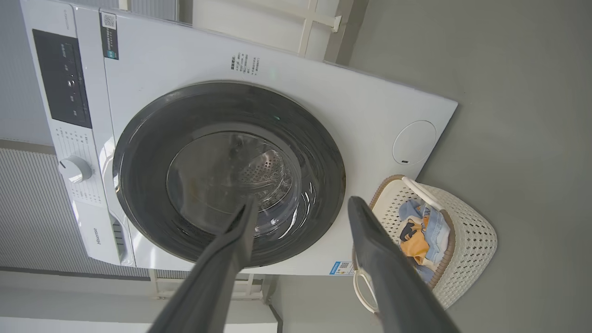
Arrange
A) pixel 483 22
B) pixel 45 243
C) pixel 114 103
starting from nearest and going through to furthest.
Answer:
pixel 114 103 → pixel 483 22 → pixel 45 243

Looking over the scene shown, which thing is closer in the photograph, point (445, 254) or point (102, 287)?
point (445, 254)

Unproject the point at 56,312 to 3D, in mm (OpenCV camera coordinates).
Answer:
(-1506, 932, 1346)

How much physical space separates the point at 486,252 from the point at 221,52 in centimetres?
54.8

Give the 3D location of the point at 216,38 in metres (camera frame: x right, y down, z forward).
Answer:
(-0.123, -0.205, 0.360)

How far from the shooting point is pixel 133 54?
0.356 metres

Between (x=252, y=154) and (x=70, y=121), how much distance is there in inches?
13.34

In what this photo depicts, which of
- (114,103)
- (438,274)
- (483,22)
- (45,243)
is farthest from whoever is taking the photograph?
(45,243)

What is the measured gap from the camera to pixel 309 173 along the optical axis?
48.4 centimetres

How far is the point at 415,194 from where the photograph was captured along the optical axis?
1.733 feet

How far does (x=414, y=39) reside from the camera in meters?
0.678

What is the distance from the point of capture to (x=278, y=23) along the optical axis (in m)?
1.107

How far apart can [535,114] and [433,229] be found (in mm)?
264

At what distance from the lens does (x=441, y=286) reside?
35.7 cm

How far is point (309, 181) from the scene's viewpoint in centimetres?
49.8

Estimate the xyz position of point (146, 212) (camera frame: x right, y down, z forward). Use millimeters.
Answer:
(-310, 99, 476)

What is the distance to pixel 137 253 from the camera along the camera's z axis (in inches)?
22.37

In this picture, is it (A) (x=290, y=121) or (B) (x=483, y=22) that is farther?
(B) (x=483, y=22)

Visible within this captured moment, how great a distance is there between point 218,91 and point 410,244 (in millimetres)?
459

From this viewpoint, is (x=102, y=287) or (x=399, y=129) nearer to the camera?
(x=399, y=129)

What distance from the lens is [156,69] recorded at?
37.0cm

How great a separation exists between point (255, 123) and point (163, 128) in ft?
0.503

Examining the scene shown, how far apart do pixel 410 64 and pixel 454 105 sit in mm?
262
